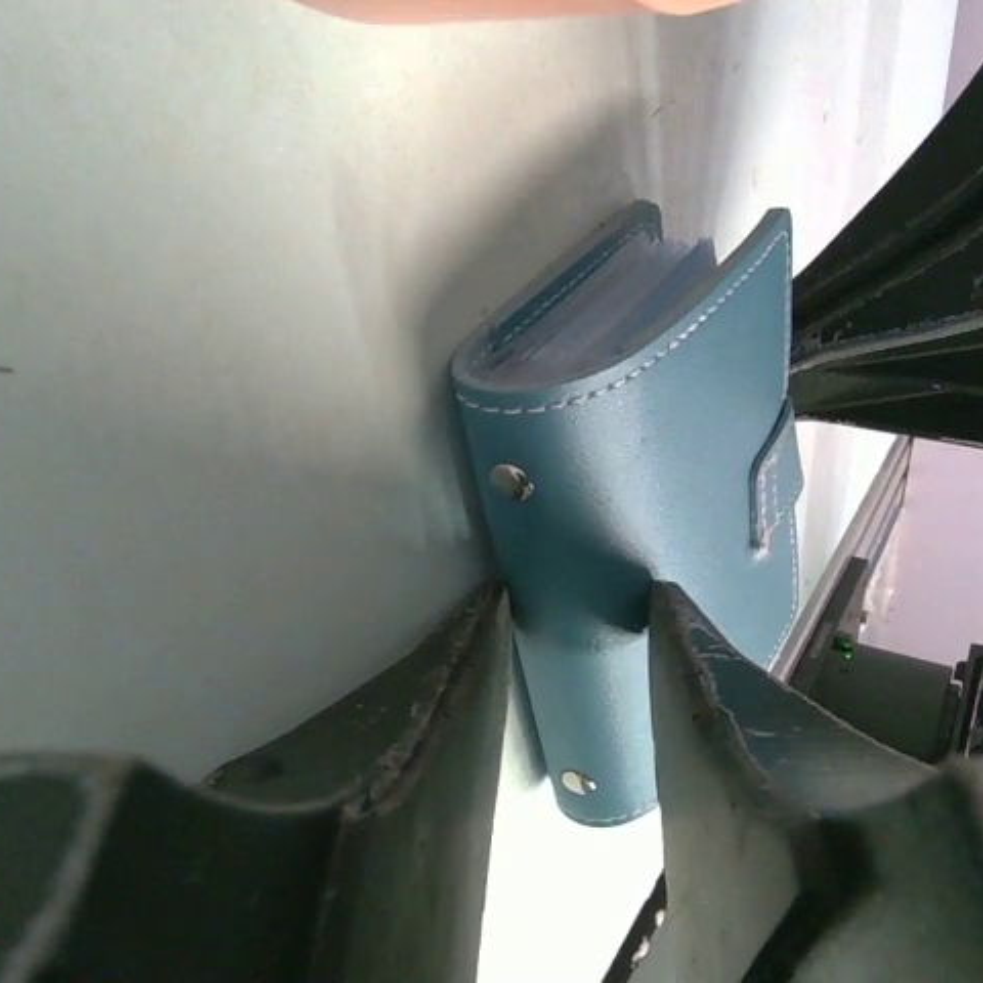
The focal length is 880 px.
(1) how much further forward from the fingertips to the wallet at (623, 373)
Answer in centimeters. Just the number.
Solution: 1.1
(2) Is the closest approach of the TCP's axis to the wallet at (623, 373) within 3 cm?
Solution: No
